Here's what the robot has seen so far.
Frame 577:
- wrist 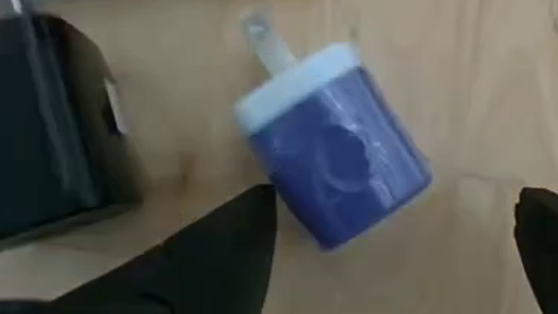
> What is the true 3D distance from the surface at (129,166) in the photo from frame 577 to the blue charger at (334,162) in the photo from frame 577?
4.7 cm
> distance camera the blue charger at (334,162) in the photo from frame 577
9.2 cm
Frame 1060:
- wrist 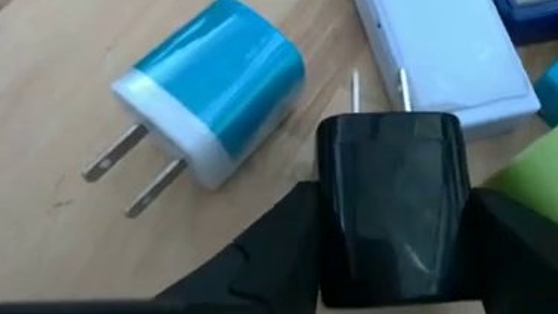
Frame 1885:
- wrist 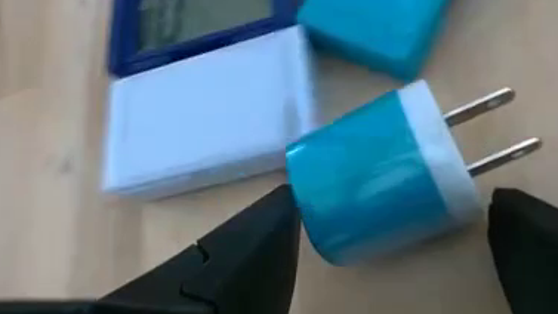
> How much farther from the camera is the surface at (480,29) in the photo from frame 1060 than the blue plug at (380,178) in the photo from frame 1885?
2.9 cm
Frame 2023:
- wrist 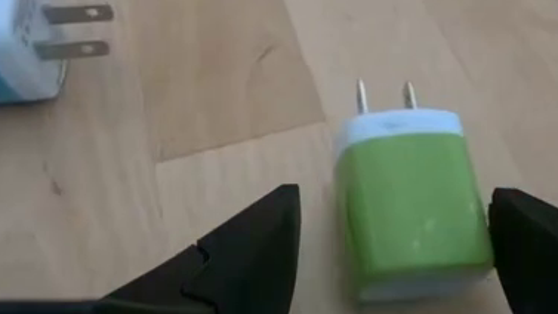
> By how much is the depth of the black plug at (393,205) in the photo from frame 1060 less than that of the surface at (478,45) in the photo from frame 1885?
3.0 cm
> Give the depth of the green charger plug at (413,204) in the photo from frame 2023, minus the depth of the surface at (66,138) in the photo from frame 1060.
-3.8 cm
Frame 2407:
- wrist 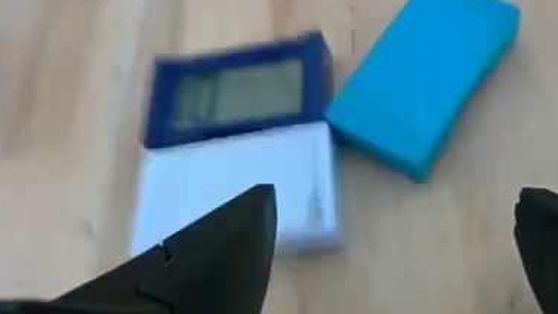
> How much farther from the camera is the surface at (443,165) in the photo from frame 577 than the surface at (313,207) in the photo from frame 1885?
2.1 cm
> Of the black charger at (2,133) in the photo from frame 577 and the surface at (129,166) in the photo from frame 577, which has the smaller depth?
the black charger at (2,133) in the photo from frame 577
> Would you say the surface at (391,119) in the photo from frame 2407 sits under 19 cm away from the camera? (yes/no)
yes
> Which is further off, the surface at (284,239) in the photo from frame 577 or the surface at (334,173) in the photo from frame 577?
the surface at (284,239) in the photo from frame 577
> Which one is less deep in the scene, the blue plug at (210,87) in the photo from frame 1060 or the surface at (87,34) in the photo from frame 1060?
the blue plug at (210,87) in the photo from frame 1060
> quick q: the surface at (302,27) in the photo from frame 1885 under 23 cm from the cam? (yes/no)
yes
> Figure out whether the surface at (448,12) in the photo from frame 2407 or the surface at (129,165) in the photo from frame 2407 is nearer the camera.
the surface at (448,12) in the photo from frame 2407
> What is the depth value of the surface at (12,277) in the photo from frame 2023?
12.2 cm
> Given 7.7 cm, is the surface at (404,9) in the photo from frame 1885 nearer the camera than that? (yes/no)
no
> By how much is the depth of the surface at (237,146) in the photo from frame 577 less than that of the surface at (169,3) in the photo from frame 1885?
3.1 cm
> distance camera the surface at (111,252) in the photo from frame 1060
12.3 cm
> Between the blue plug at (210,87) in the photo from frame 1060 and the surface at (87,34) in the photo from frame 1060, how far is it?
5.9 cm
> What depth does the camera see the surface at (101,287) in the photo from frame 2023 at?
12.0 cm
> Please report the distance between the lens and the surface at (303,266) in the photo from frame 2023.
11.9 cm
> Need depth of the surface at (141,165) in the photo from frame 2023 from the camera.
13.5 cm
